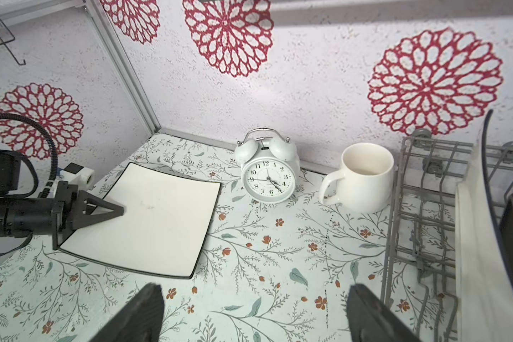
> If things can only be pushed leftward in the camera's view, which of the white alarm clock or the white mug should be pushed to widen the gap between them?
The white alarm clock
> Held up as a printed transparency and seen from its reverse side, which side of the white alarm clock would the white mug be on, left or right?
Left
